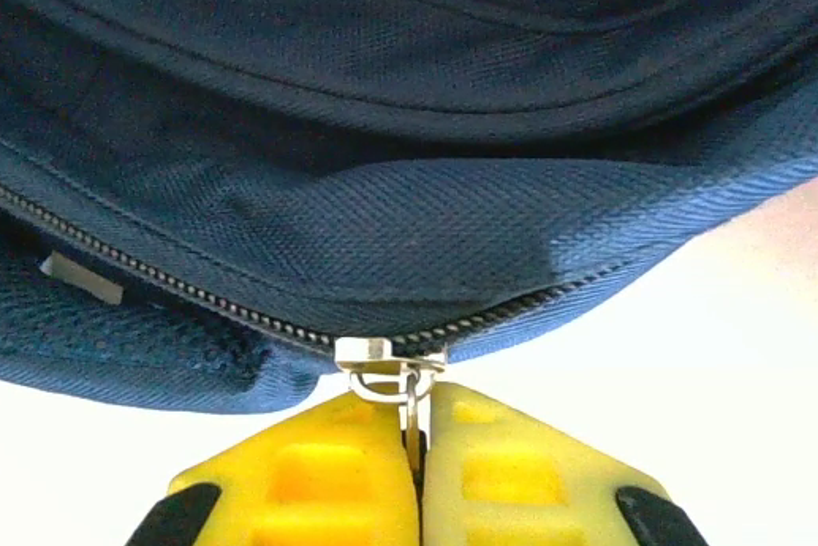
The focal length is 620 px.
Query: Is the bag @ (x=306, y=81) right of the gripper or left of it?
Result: left
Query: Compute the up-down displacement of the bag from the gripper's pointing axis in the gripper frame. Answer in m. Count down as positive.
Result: -0.040
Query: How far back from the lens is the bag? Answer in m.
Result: 0.115
